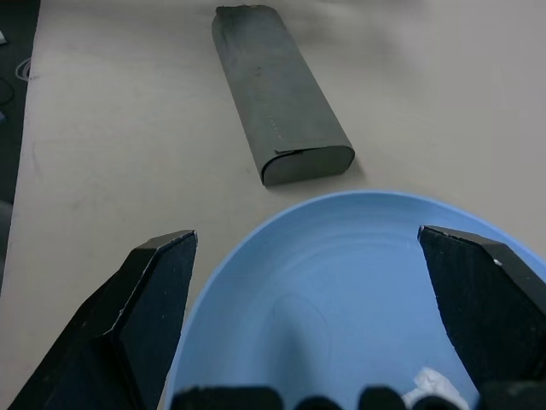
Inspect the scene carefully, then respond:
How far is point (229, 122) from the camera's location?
0.196m

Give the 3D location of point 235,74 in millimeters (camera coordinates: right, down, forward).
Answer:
(-19, -75, 191)

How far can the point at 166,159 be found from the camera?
17.3 centimetres

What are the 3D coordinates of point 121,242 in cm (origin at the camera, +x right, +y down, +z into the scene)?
(-6.3, 1.6, 14.3)

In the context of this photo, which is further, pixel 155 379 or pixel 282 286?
pixel 282 286

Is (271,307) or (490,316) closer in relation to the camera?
(490,316)

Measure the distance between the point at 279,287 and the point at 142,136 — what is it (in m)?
0.109

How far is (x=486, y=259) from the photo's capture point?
70 millimetres

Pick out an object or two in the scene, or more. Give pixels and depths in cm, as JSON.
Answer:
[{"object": "light blue plate", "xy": [341, 282], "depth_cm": 14.3}]

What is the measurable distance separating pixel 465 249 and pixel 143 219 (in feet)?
0.412

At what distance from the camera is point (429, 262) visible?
0.093 m

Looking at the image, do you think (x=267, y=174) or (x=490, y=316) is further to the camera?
(x=267, y=174)

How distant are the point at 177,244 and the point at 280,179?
9.4cm

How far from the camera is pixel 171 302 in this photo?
7.9 cm

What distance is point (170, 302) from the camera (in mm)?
78

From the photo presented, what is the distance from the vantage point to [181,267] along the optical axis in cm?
8.9

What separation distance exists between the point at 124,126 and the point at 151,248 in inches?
5.14

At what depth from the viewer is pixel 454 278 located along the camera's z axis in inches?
3.19
